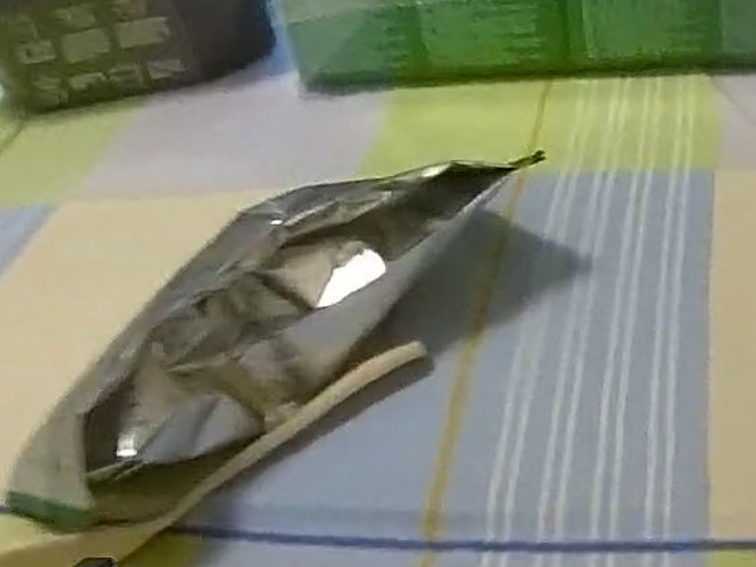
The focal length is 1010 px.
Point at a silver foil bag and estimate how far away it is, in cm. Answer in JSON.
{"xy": [279, 301], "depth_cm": 29.9}
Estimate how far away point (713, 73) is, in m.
0.435
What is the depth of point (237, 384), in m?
0.296
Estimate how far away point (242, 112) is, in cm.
48.2
